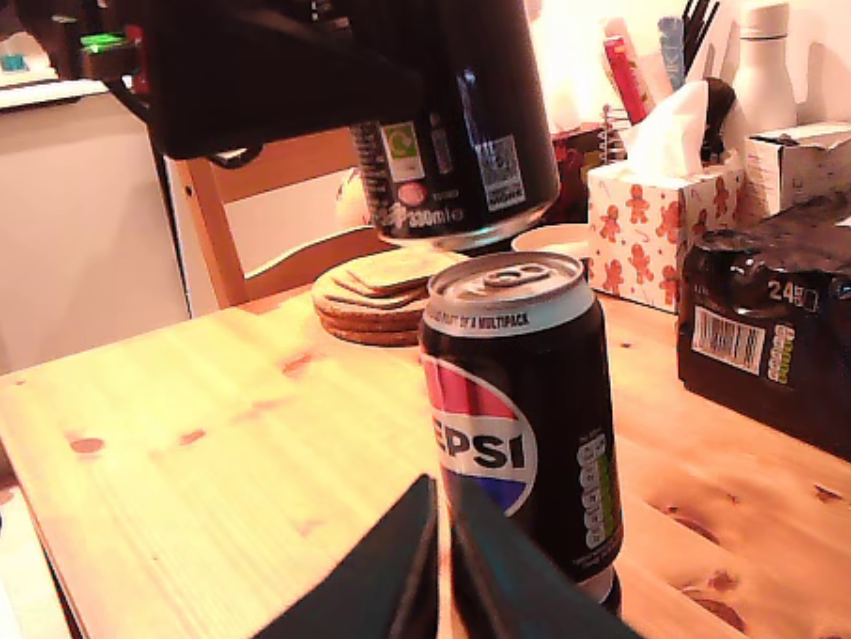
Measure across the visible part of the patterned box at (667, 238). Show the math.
Real size ≈ 12.6 cm
Edge pixels: (666, 177), (670, 311)
Size in pixels = √((670 - 666)² + (311 - 177)²) = 134 px
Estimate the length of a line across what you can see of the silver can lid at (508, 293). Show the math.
Real size ≈ 5.2 cm
Edge pixels: (431, 298), (589, 289)
Size in pixels = √((589 - 431)² + (298 - 289)²) = 158 px
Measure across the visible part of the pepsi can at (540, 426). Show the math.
Real size ≈ 6.0 cm
Edge pixels: (436, 437), (610, 420)
Size in pixels = √((610 - 436)² + (437 - 420)²) = 175 px
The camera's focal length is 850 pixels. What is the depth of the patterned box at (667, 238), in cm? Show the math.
Distance from the camera = focal length × real size / size in pixels = 850 × 12.6 / 134 = 79.9 cm
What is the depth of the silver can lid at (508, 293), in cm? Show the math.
Distance from the camera = focal length × real size / size in pixels = 850 × 5.2 / 158 = 28.0 cm
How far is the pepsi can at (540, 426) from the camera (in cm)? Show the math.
Distance from the camera = focal length × real size / size in pixels = 850 × 6.0 / 175 = 29.1 cm
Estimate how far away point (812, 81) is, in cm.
79.4
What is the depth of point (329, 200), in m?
1.93
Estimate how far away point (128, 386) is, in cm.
77.9
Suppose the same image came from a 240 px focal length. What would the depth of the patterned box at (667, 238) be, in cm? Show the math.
Distance from the camera = focal length × real size / size in pixels = 240 × 12.6 / 134 = 22.6 cm
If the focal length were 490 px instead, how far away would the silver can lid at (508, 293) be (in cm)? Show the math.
Distance from the camera = focal length × real size / size in pixels = 490 × 5.2 / 158 = 16.1 cm
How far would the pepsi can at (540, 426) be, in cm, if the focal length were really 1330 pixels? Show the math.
Distance from the camera = focal length × real size / size in pixels = 1330 × 6.0 / 175 = 45.6 cm
